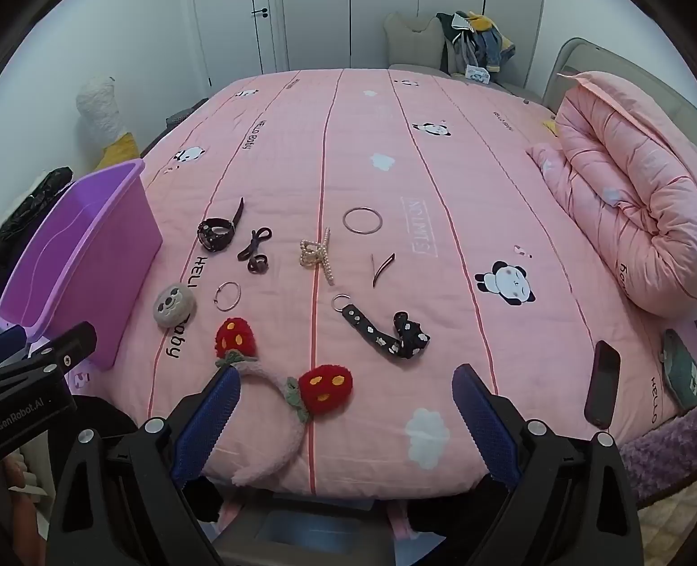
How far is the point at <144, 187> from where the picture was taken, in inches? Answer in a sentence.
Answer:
Along the camera's viewing axis, the point at <144, 187> is 23.2 inches out.
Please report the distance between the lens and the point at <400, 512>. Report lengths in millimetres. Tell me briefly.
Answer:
The point at <400, 512> sits 416 millimetres from the camera.
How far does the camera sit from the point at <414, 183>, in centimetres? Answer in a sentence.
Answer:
The range from the camera to the point at <414, 183> is 58.1 centimetres.
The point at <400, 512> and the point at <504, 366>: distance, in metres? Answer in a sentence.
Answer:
The vector from the point at <400, 512> to the point at <504, 366> has a length of 0.378 metres.
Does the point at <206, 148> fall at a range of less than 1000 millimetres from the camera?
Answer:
Yes.
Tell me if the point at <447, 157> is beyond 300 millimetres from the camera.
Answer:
Yes.
